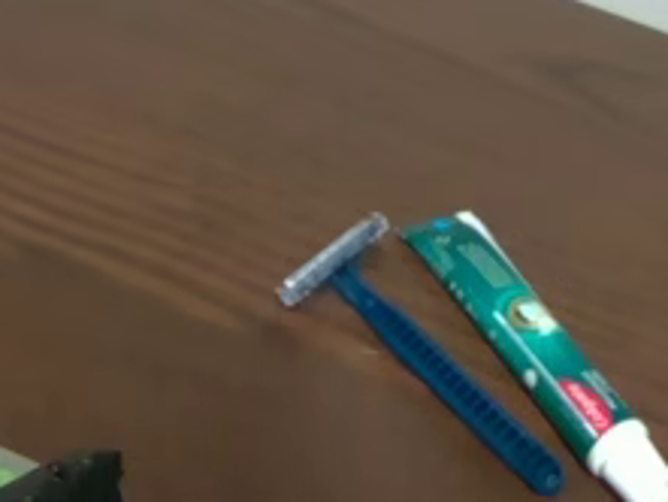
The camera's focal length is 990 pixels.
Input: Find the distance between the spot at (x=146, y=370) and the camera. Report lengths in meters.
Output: 0.323 meters
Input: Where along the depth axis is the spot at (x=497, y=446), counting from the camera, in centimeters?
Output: 31.0 centimeters
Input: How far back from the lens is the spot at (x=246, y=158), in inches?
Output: 16.3 inches
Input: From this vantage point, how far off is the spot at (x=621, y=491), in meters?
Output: 0.297 meters
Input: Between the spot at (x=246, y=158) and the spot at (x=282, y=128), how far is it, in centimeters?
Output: 2.7 centimeters
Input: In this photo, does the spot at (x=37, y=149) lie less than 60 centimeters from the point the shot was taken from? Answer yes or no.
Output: Yes
